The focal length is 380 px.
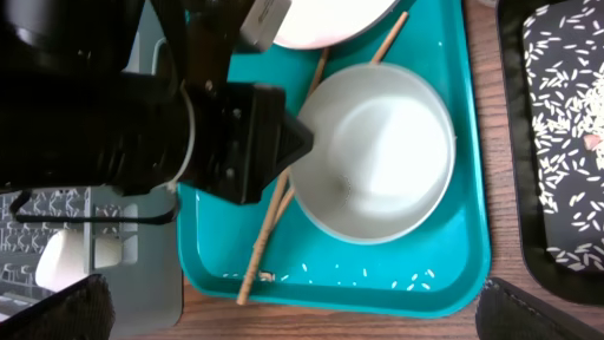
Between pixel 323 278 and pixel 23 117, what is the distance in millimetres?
246

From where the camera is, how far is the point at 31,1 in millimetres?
122

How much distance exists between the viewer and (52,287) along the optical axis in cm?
36.8

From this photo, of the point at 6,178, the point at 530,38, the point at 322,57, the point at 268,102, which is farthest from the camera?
the point at 322,57

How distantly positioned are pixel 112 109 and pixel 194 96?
4.5 centimetres

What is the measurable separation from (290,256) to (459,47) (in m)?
0.21

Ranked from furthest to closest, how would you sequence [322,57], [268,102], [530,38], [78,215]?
[78,215] > [322,57] > [530,38] > [268,102]

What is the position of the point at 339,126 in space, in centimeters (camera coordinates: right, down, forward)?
(2.9, -3.4, 29.9)

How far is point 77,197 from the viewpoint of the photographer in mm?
510

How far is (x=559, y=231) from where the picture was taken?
0.23m

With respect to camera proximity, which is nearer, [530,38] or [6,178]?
[6,178]

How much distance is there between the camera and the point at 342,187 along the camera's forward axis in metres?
0.30

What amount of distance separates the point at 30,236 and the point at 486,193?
62.8cm

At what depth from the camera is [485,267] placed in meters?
0.24

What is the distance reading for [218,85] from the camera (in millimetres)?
205

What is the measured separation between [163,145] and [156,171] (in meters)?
0.01

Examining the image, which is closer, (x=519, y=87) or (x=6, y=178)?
(x=6, y=178)

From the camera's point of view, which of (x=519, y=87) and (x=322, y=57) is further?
(x=322, y=57)

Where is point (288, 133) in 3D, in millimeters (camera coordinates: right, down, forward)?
(-9, -24, 254)

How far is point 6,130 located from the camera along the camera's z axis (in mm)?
133

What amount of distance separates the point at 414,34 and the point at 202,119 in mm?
182

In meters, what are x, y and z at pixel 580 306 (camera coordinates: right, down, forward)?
(0.164, 0.080, 0.230)

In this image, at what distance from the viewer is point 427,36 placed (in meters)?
0.28
